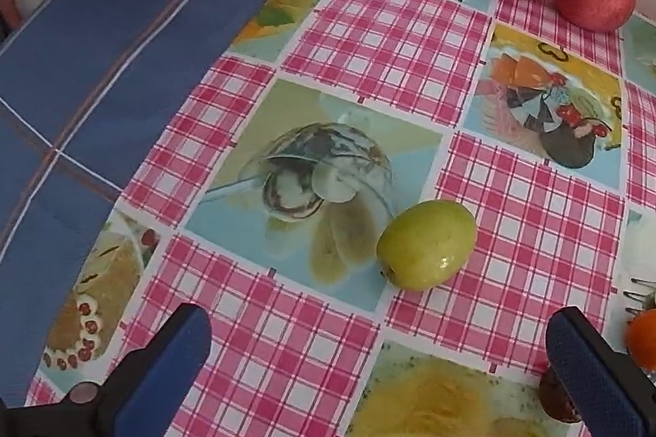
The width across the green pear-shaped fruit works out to 5 cm.
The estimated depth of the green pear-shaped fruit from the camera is 18 cm.
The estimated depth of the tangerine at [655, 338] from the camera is 17 cm.
